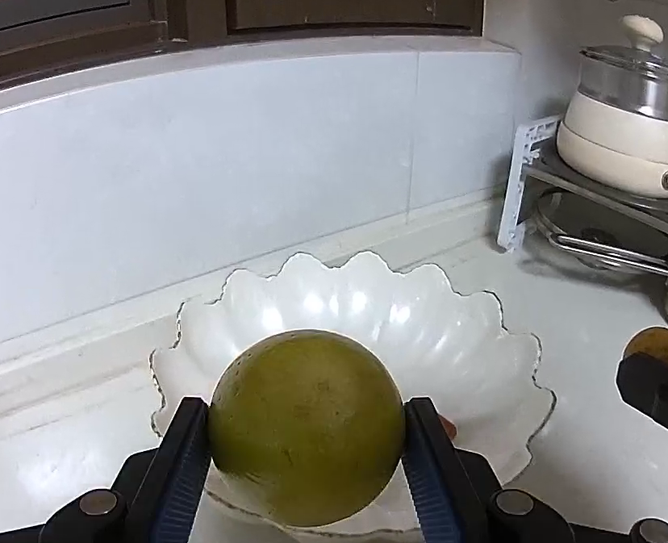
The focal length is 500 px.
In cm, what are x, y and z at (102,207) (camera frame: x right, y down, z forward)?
(-18.1, -5.1, 35.8)

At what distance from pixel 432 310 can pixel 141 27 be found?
0.391 meters

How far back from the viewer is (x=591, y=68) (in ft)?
1.508

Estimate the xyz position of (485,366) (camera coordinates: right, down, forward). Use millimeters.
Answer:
(123, 76, 385)

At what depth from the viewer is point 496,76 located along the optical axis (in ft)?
1.809

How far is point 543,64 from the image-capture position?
59.1 centimetres

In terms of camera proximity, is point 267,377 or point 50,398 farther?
point 50,398

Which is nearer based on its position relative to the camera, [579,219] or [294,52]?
[294,52]

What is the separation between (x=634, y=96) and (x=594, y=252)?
0.175m

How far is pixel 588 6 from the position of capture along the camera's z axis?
0.554m

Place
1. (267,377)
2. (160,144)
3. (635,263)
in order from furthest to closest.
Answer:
(635,263), (160,144), (267,377)

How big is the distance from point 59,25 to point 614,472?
24.76 inches

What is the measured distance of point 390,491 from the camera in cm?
31.2

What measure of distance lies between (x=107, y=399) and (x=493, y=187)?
0.535 meters

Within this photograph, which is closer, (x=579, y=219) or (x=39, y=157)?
(x=39, y=157)

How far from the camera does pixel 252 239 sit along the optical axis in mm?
459

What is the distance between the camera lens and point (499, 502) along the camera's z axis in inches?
2.85

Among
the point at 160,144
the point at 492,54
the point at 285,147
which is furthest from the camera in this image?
the point at 492,54

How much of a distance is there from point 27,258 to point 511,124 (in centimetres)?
57.9

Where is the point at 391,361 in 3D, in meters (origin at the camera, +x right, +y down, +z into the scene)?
(0.051, 0.079, 0.427)

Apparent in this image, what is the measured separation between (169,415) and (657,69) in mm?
549

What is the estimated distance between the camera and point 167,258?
41.4cm

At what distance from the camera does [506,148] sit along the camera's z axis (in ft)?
2.044
